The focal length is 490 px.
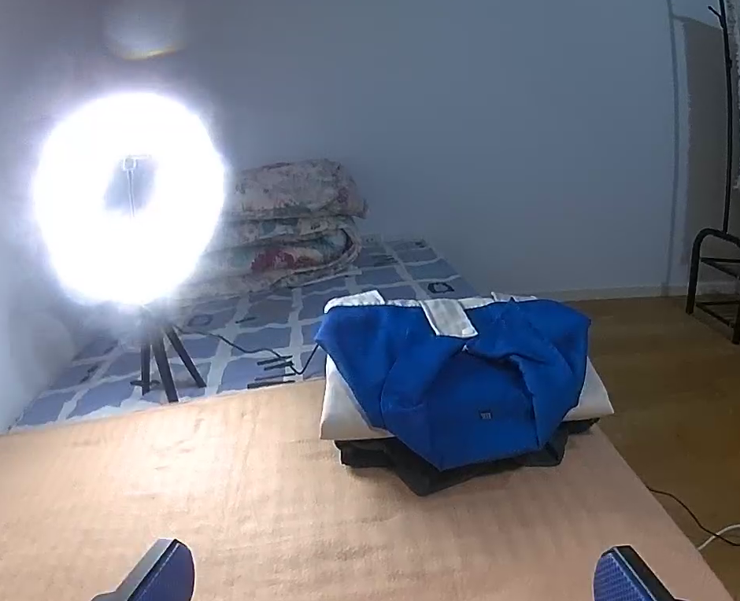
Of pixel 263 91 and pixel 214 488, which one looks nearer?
pixel 214 488

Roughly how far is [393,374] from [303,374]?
31.9 cm

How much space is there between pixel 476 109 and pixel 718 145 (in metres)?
1.267

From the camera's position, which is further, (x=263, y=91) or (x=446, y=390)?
(x=263, y=91)

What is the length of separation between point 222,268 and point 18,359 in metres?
0.586

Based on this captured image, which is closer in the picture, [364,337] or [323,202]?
[364,337]

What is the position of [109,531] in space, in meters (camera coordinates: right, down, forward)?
(-0.283, 0.232, 0.422)

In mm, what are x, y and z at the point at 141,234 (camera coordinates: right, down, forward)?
(-383, -126, 757)

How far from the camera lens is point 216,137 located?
1615mm

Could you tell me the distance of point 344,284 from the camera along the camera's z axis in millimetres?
1273

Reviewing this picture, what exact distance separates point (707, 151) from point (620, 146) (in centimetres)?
53.3

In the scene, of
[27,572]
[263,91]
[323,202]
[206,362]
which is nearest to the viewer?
[27,572]

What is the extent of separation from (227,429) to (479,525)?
1.161ft

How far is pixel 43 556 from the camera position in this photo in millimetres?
379

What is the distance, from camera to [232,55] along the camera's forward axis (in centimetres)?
153.5

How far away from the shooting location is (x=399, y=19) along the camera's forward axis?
62.02 inches

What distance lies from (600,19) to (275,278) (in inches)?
66.56

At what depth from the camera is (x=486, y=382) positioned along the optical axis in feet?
1.668

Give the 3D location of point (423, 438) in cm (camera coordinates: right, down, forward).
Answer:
(5.2, 13.3, 45.7)

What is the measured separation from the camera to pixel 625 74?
171.6 centimetres

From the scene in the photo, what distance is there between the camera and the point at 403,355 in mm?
530

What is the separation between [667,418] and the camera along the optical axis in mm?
1097

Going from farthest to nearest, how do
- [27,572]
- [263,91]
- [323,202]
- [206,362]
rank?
1. [263,91]
2. [323,202]
3. [206,362]
4. [27,572]
